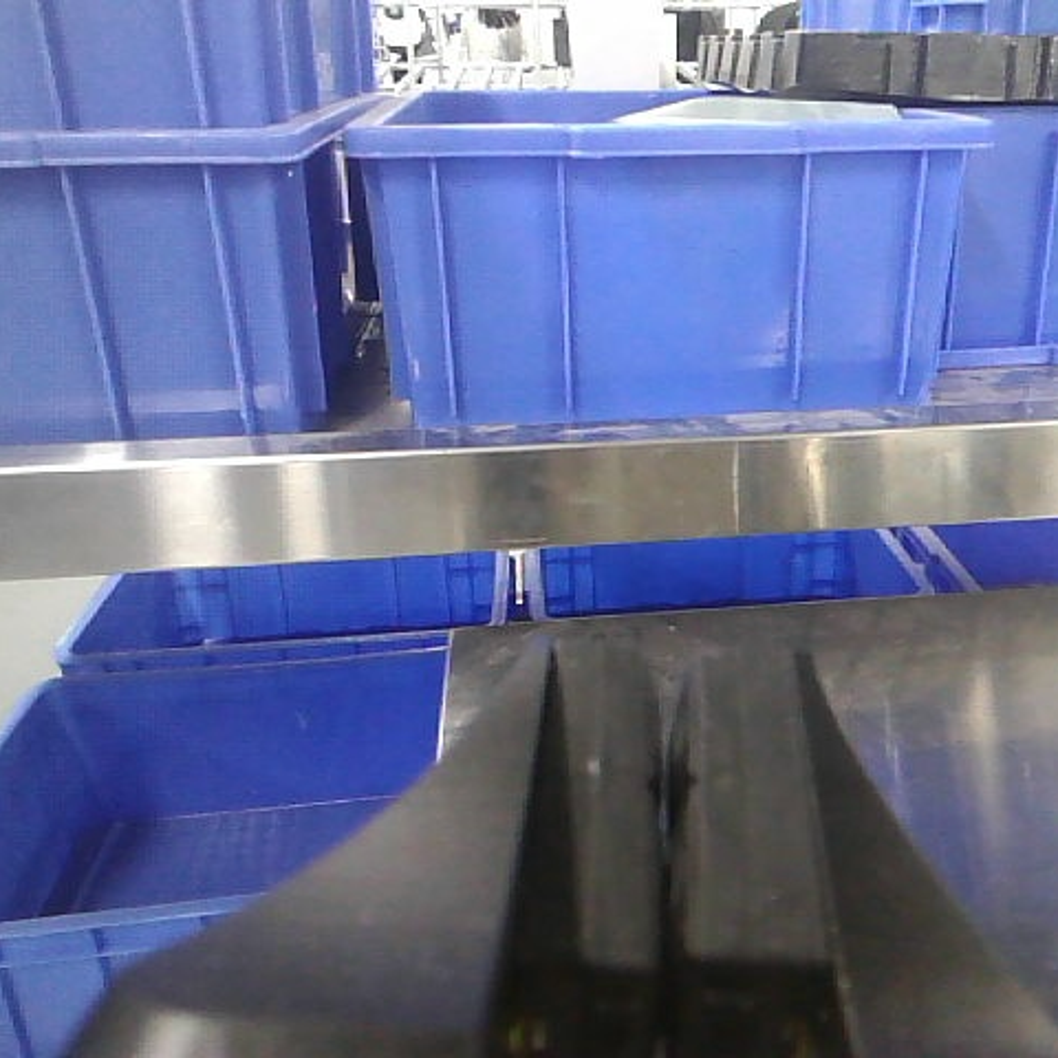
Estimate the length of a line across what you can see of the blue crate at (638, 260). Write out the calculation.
True size ≈ 32.6 cm
Opposite edges: (378, 260), (948, 260)
Size in pixels = 948 - 378 = 570 px
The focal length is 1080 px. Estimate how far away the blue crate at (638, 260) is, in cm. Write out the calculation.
Distance from the camera = focal length · true size / size in pixels = 1080 · 32.6 / 570 = 61.8 cm
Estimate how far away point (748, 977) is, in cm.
7.2
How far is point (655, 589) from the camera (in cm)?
122.2
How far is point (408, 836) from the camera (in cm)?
7.8
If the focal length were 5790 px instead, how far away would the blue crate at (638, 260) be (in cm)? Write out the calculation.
Distance from the camera = focal length · true size / size in pixels = 5790 · 32.6 / 570 = 331.1 cm
